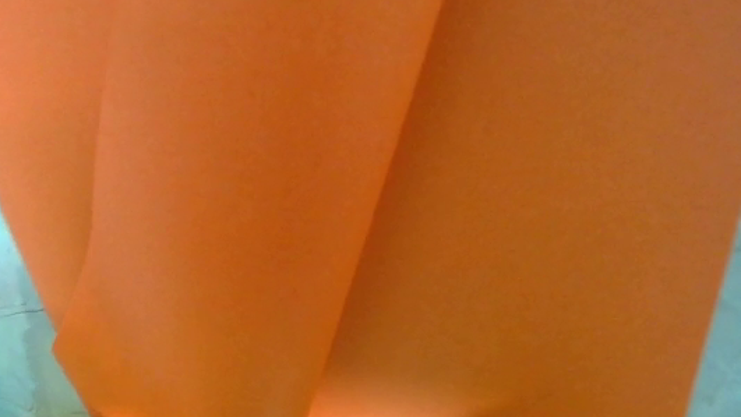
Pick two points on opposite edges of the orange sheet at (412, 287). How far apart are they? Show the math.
Actual size ≈ 9.6 cm
Opposite edges: (39, 287), (716, 287)
Size in pixels = 716 - 39 = 677 px
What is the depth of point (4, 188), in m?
0.086
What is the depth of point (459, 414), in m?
0.073
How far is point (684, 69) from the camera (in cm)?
4.8
